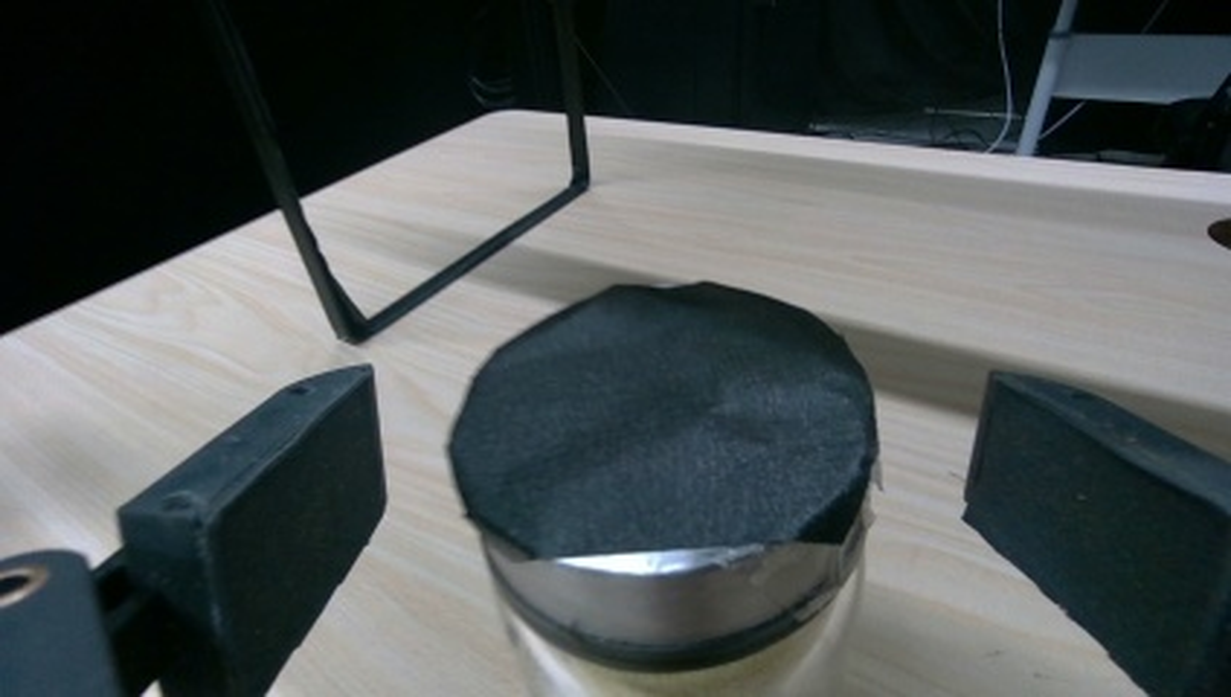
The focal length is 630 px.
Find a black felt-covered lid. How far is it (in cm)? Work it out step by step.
Position in the image: (663, 428)
Opposite edges: (455, 428), (873, 406)
Size in the image = √((873 − 455)² + (428 − 406)²) = 419 px
Real size ≈ 5.3 cm
Depth = focal length × real size / size in the image = 630 × 5.3 / 419 = 8.0 cm
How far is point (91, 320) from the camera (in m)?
0.340
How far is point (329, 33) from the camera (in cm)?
117.8
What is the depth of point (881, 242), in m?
0.326
